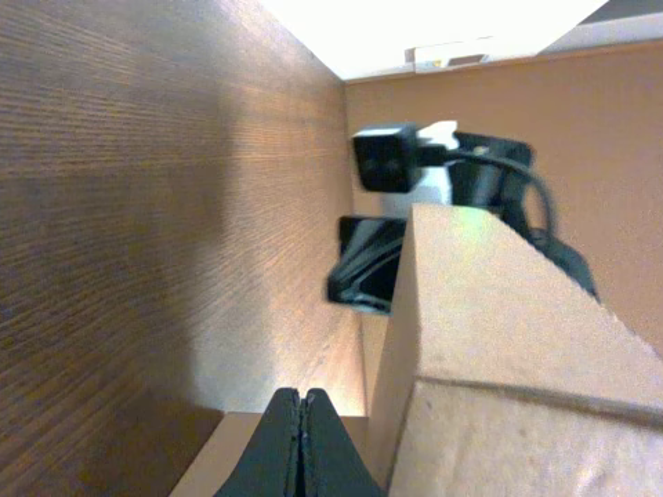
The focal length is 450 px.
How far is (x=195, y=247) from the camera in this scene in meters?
0.274

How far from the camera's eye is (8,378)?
0.467 ft

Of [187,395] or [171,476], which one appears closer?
[171,476]

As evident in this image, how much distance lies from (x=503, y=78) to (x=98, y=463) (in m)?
0.868

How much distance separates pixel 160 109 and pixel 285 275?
0.238m

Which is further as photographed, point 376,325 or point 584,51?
point 376,325

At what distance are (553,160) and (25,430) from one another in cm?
88.9

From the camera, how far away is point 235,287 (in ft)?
1.083

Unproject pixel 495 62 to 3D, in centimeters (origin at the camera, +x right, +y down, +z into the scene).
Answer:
(29.6, -33.7, 82.8)

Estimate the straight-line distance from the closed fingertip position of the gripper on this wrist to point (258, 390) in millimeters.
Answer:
285

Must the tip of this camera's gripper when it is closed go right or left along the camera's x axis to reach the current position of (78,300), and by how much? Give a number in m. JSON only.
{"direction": "left", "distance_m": 0.097}

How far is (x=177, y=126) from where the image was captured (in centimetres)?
26.0

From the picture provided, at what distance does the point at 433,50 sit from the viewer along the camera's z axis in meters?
0.685

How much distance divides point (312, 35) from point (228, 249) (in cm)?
35.6

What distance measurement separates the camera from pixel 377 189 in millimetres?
315

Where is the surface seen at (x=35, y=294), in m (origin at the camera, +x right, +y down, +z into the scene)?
(-0.107, 0.017, 0.155)

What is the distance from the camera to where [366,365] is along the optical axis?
995mm

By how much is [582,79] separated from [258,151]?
69.0 cm

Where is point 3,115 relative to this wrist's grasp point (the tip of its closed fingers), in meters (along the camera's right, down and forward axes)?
(-0.106, -0.080, 0.052)

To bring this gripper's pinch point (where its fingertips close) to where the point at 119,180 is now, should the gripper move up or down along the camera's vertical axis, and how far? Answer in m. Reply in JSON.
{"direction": "up", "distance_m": 0.066}

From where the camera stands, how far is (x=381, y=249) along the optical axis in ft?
0.910

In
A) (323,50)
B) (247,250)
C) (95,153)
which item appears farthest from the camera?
(323,50)

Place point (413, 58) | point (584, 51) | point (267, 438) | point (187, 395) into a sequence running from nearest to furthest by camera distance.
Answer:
1. point (267, 438)
2. point (187, 395)
3. point (413, 58)
4. point (584, 51)

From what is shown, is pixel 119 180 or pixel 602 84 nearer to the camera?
pixel 119 180

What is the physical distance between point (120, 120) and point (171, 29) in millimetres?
84

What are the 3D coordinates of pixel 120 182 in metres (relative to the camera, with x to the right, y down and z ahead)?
(-0.100, -0.031, 0.207)

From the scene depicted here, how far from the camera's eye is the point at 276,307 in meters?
0.422
